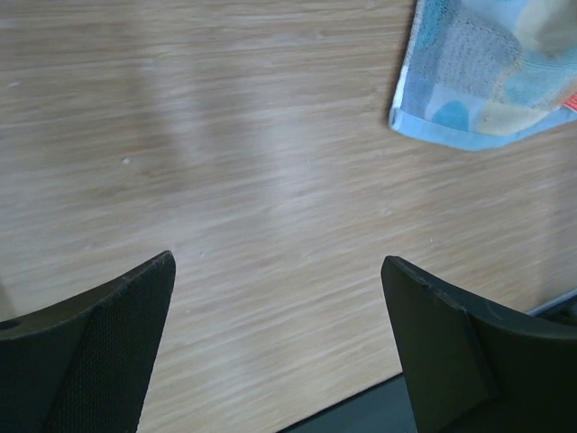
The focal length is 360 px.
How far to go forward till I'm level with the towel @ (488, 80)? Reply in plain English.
Looks like 18.8 cm.
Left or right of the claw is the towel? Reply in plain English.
Going by the photo, right.
